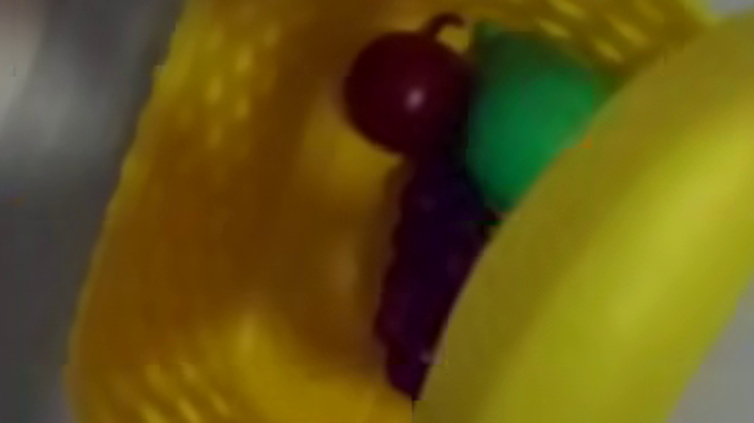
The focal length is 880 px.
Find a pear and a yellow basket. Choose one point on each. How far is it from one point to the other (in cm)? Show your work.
Pear: pixel (532, 118), depth ≈ 30.6 cm
Yellow basket: pixel (187, 331), depth ≈ 30.8 cm
Gap across the image ≈ 14.8 cm
Depth gap = 30.8 − 30.6 = 0.2 cm
Distance = √(gap across the image² + depth gap²) = √(14.8² + 0.2²) = 14.8 cm
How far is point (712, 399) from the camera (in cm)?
37.7
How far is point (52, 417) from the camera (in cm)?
37.3
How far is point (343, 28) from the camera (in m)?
0.327
